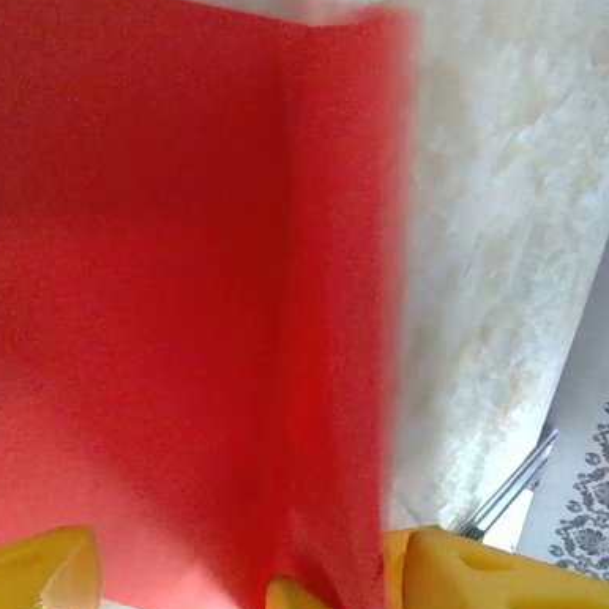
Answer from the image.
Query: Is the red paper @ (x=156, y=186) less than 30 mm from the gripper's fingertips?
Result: No.
